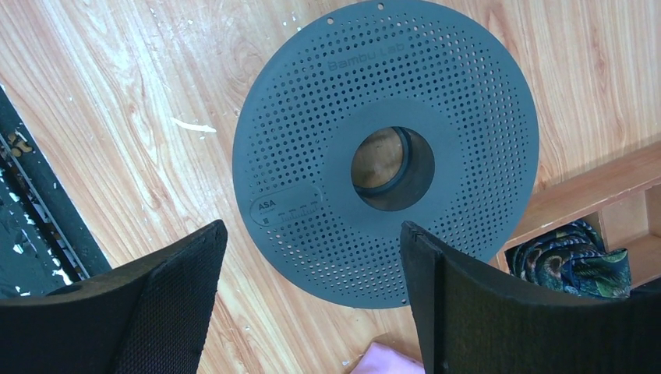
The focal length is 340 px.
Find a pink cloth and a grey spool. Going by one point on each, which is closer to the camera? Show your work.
Pink cloth: pixel (377, 358), depth ≈ 30.9 cm
Grey spool: pixel (393, 64), depth ≈ 19.6 cm
Depths: 19.6 < 30.9
Closer: grey spool
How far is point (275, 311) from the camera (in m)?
0.301
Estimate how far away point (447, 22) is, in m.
0.194
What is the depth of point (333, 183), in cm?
20.9
